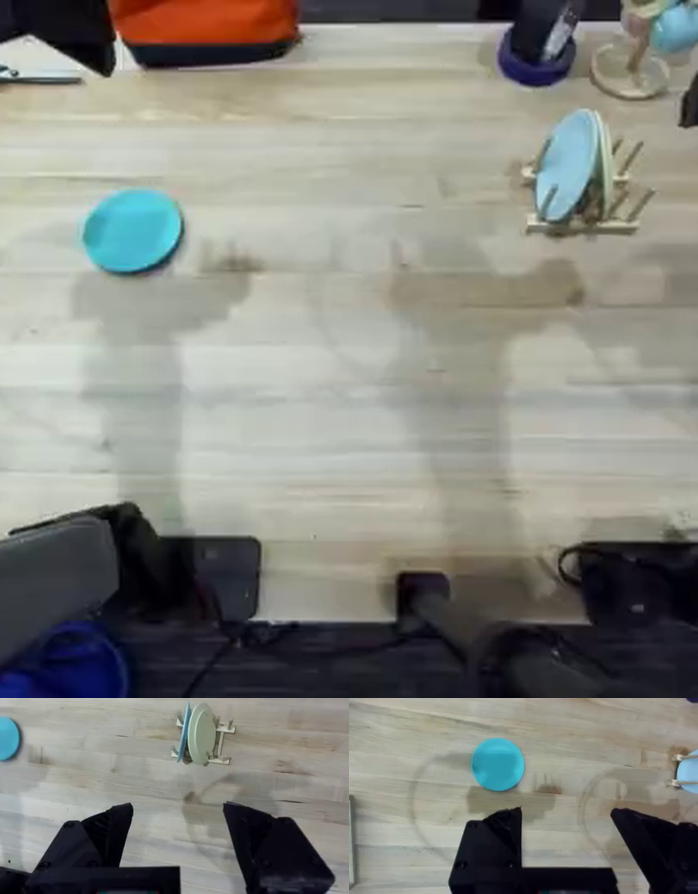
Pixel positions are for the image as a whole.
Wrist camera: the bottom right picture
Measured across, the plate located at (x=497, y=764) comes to 0.116 m.
